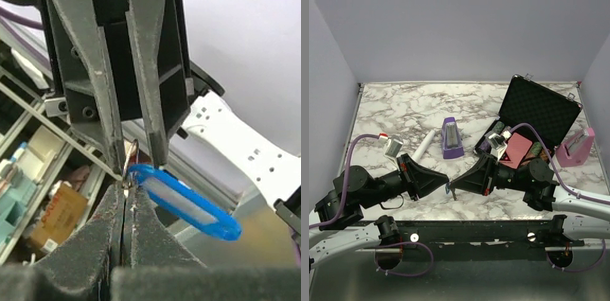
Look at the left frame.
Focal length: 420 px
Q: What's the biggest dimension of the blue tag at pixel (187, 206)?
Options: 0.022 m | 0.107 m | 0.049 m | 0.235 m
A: 0.049 m
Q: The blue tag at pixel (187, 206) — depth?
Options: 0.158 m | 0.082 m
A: 0.158 m
